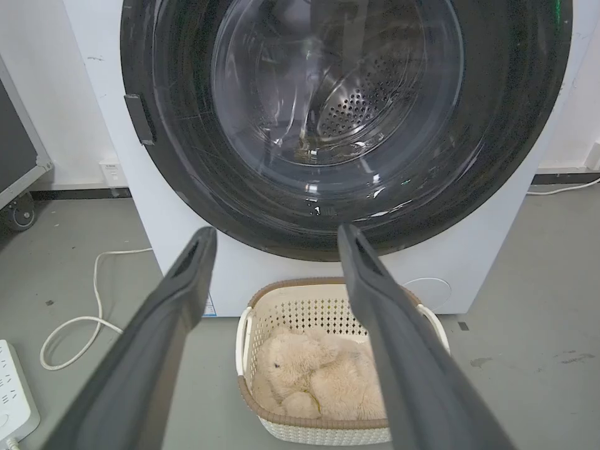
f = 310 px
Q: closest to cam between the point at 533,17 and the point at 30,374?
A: the point at 533,17
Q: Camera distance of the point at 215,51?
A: 0.36 metres
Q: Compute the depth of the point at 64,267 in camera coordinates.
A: 0.83 metres
